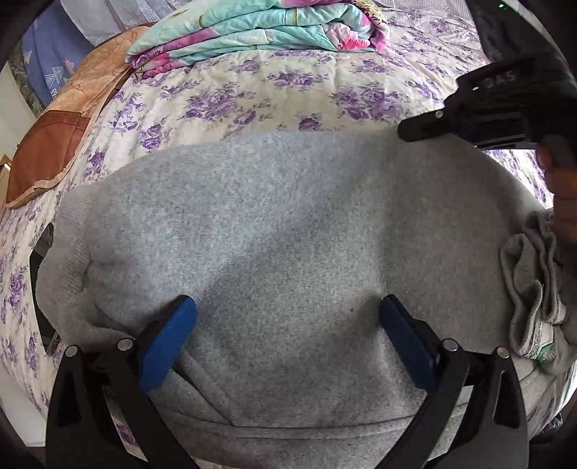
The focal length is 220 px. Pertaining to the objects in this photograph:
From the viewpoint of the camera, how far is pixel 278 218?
0.119 metres

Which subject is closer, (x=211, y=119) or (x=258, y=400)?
(x=258, y=400)

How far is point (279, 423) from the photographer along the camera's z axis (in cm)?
8.0

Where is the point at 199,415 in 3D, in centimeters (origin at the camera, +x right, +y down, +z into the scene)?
(-4.4, 8.9, 7.7)

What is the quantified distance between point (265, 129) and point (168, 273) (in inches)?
5.25

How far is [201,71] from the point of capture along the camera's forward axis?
0.754ft

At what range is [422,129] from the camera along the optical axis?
4.83 inches

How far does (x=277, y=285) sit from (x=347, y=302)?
0.118 ft

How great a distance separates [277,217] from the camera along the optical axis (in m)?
0.119

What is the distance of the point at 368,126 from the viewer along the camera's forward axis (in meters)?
0.159

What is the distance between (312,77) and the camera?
19.9 centimetres

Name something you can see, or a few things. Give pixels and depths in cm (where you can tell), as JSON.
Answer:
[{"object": "flowered bed sheet", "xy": [273, 86], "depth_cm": 19.5}, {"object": "label", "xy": [545, 337]}, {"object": "grey fleece pants", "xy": [289, 231], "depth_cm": 11.7}]

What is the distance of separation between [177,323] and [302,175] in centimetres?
10.2

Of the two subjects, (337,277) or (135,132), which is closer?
(337,277)

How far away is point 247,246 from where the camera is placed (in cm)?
11.5

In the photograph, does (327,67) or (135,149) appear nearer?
(135,149)

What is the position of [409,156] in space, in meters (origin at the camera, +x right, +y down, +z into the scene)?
(0.084, -0.055, 0.129)

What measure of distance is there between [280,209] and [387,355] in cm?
9.7
